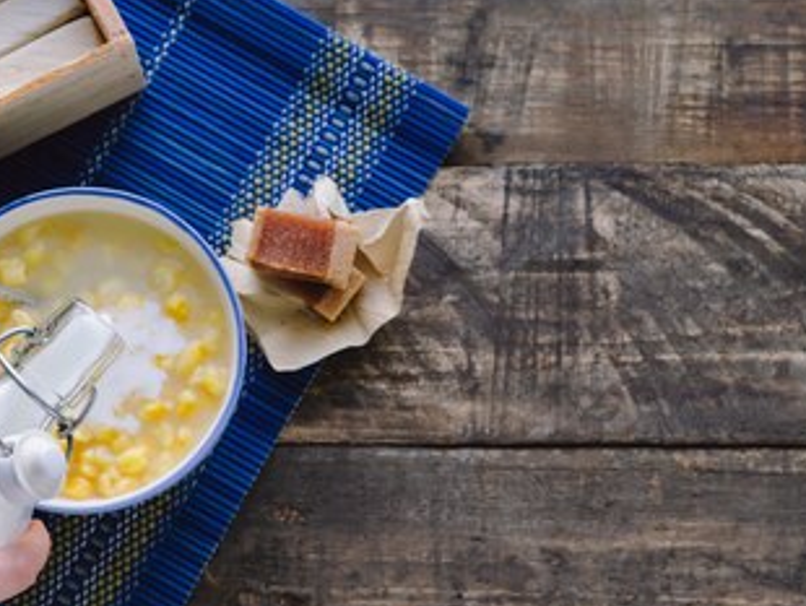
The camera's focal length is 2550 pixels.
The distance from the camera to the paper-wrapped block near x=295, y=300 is 1.085 m.
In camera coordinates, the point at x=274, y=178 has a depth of 1.111 m.
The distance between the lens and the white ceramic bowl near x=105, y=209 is 1.065 m.
